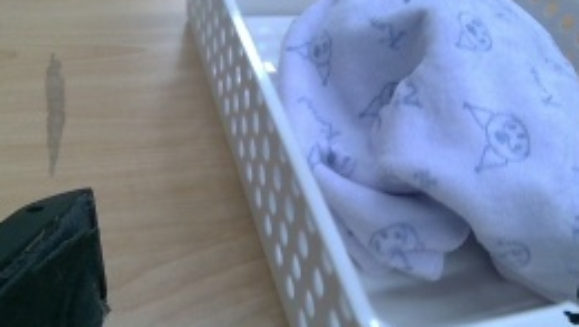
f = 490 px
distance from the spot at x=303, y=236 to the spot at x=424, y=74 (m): 0.08
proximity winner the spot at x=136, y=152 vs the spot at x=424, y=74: spot at x=424, y=74
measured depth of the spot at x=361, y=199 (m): 0.20
